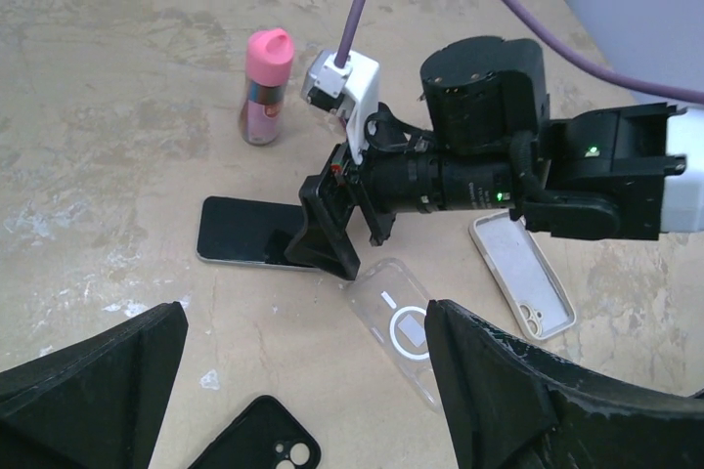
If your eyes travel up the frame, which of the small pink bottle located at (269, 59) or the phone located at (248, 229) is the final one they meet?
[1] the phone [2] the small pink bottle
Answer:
2
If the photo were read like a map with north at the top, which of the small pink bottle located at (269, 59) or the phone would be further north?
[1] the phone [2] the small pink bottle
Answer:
2
